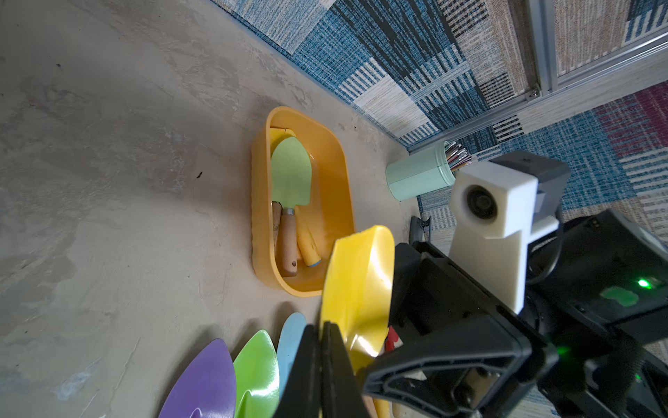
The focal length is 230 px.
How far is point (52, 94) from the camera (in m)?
0.209
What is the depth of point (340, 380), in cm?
6.7
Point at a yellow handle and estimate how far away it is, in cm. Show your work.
Position in the image: (304, 238)
Edge pixels: (295, 216), (314, 265)
Apparent size = √((314 - 295)² + (265 - 216)²) = 53 px
Real size ≈ 7.4 cm
Depth = focal length · real size / apparent size = 230 · 7.4 / 53 = 32.1 cm
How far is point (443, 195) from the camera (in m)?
0.789
